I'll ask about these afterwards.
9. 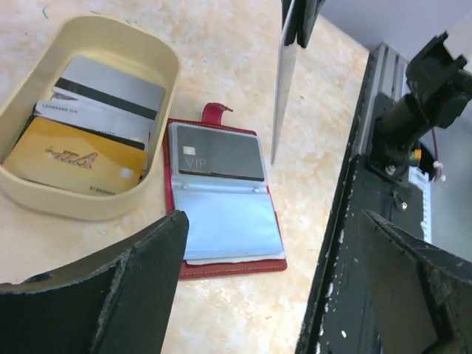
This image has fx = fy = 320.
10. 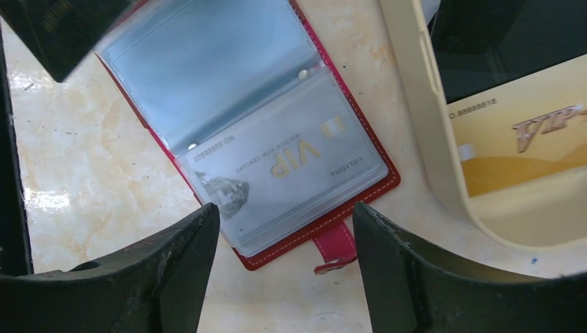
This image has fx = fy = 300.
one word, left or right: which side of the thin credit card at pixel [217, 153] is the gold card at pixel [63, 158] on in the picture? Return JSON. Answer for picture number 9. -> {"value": "left"}
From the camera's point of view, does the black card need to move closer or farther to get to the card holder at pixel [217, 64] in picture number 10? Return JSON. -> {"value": "farther"}
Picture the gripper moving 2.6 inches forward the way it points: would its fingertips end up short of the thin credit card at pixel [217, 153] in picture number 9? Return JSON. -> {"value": true}
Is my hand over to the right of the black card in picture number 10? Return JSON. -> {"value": true}
